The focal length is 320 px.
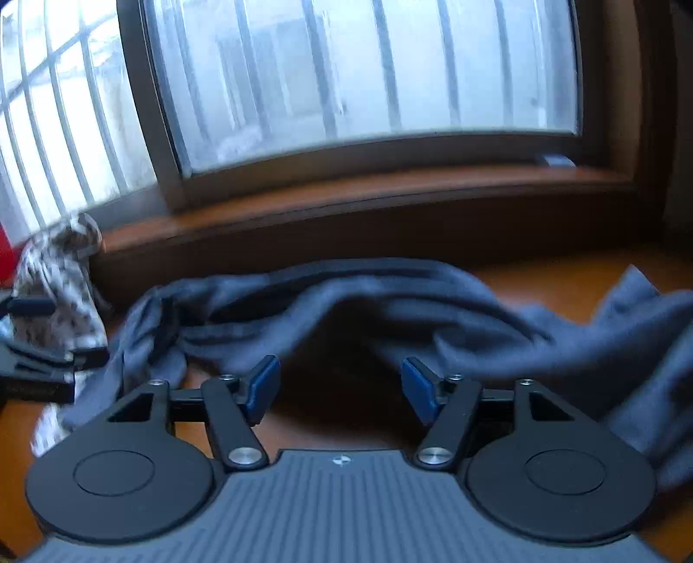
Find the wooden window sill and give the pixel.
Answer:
(347, 195)

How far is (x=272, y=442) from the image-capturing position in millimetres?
240

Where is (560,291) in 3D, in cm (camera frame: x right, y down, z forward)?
(25.6, -1.0, 33.9)

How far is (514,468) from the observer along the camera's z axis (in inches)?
2.02

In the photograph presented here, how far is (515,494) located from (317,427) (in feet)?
0.738

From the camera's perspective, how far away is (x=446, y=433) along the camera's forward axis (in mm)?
68

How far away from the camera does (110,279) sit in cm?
39.2

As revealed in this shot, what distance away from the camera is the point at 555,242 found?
400mm

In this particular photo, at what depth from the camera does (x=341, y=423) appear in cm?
25.1

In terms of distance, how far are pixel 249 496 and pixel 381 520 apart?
0.074 feet

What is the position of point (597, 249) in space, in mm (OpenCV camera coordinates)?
(393, -80, 404)

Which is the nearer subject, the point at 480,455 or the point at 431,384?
the point at 480,455

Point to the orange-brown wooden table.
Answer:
(563, 277)

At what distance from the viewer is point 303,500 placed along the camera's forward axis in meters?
0.046

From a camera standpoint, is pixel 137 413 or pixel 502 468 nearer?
pixel 502 468

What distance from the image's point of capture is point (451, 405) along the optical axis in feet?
0.265

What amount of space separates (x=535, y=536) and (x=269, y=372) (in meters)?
0.101

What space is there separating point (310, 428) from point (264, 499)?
21.8 centimetres

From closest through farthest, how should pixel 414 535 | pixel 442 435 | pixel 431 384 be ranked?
pixel 414 535 < pixel 442 435 < pixel 431 384
